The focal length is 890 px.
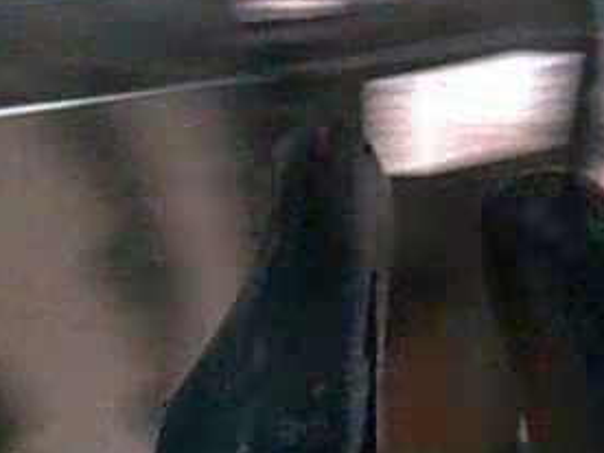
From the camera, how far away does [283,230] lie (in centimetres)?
7.9

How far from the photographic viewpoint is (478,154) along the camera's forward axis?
33.2 cm

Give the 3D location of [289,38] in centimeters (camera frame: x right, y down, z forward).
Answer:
(-0.4, -6.2, 28.5)

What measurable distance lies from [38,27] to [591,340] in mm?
238

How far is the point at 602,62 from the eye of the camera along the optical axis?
0.321 m

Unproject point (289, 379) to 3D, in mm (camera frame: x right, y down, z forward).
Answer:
(-1, 11, 64)

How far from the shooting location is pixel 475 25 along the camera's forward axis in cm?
29.4

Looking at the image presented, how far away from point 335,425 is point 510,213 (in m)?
0.035

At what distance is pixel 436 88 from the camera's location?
0.308 m

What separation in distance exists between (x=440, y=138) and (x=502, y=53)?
0.039m

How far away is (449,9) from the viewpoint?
288 millimetres

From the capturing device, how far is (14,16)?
0.268m

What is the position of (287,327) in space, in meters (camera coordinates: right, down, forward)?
(-0.001, 0.007, 0.068)

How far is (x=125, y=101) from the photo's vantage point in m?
0.293

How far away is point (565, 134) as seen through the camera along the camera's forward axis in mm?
336
